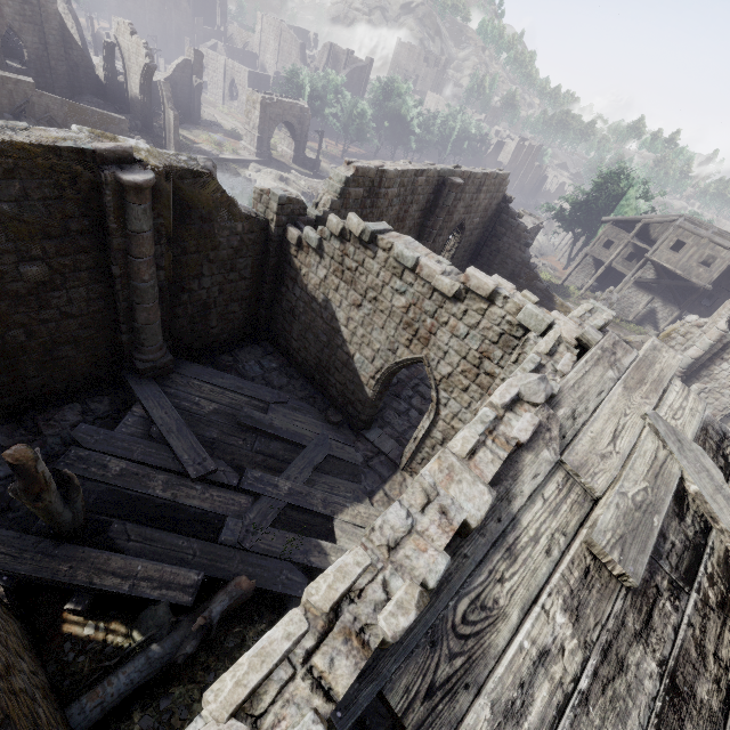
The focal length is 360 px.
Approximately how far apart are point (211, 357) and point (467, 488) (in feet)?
38.2

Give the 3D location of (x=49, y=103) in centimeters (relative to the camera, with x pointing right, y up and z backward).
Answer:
(-2376, 1972, -2750)

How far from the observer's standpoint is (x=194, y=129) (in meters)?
42.2

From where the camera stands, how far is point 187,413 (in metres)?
10.8

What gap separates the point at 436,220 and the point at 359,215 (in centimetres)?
593

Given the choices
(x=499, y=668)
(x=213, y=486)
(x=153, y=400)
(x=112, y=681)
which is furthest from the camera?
(x=153, y=400)

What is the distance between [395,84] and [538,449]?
244 ft

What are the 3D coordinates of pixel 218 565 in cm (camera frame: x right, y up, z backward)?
(-324, -443, -807)

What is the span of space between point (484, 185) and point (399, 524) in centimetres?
2293

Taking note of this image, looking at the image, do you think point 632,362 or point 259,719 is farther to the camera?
point 632,362

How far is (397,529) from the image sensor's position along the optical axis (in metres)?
3.43

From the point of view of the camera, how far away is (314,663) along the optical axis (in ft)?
8.33

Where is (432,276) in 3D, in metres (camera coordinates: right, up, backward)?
(1.68, 2.18, -9.02)

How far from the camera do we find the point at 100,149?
7.49m

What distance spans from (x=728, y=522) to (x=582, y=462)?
2.19m

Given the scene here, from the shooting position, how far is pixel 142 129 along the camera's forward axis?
35.7m

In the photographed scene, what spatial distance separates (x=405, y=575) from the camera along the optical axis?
314 centimetres

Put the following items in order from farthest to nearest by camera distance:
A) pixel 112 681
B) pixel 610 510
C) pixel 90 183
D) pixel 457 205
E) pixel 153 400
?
pixel 457 205
pixel 153 400
pixel 90 183
pixel 112 681
pixel 610 510

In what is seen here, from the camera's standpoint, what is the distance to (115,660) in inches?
244

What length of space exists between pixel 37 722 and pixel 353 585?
439cm

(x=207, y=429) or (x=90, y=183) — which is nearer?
(x=90, y=183)

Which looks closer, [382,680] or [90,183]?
[382,680]

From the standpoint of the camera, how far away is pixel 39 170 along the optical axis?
706cm
